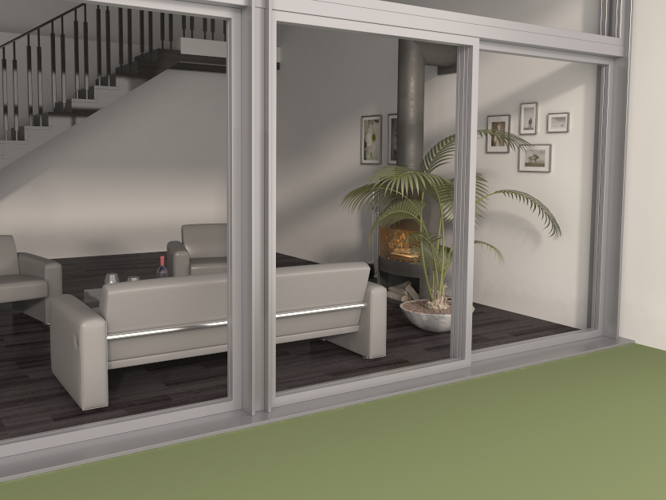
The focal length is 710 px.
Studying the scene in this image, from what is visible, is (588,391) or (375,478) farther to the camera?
(588,391)

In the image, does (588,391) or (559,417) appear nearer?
(559,417)

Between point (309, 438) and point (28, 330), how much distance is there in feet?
10.5

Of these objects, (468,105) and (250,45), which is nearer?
(250,45)

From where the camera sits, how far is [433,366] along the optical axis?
4.67m

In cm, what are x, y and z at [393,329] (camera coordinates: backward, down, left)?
(-595, 66, -51)

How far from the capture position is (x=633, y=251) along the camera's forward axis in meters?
5.53

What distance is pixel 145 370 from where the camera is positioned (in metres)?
4.79

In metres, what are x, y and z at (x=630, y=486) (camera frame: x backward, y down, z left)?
(-3.17, 1.04, -1.31)

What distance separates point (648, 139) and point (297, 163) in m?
5.39

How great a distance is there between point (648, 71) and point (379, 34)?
2.41 m

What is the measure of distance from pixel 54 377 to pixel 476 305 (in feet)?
13.0

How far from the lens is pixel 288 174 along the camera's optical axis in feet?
33.2

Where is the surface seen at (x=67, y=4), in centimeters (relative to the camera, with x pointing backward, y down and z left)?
(-1035, -364, 395)

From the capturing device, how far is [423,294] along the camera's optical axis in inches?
267

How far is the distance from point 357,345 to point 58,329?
201cm

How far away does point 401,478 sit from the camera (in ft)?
10.6

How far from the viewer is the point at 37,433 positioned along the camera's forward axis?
11.5 feet

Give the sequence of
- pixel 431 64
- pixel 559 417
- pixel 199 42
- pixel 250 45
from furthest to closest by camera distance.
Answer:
pixel 199 42
pixel 431 64
pixel 559 417
pixel 250 45

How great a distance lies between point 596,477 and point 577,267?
301cm

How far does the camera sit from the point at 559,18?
5.95 meters

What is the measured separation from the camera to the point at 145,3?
346 centimetres

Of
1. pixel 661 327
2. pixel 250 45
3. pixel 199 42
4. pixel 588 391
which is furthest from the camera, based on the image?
pixel 199 42
